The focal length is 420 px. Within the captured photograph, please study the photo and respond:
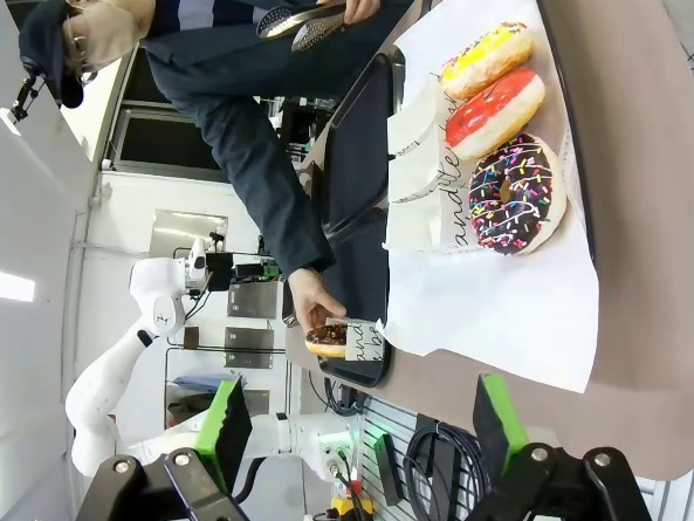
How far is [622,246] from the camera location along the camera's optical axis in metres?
0.252

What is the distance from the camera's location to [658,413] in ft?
0.670

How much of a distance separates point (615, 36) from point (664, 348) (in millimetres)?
236

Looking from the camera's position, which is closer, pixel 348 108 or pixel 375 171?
pixel 375 171

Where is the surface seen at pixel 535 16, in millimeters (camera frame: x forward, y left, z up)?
(322, -175, 227)

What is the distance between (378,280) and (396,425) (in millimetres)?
401

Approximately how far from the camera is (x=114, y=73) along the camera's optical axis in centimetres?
289.7

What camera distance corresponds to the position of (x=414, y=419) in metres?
0.783

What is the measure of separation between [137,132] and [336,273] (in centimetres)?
300.7

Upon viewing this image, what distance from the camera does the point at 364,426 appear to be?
97.2cm

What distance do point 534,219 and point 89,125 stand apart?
346.3cm

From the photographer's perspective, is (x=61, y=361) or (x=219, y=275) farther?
(x=61, y=361)

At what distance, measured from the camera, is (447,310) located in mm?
430

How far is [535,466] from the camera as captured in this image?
80mm

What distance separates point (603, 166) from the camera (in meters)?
0.272

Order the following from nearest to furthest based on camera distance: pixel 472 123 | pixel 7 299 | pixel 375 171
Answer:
pixel 472 123 → pixel 375 171 → pixel 7 299

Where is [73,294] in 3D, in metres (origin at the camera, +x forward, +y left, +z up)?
(2.643, 2.000, -0.244)

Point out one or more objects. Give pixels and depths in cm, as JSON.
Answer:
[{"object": "white printed paper", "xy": [488, 314], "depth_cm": 37.4}]
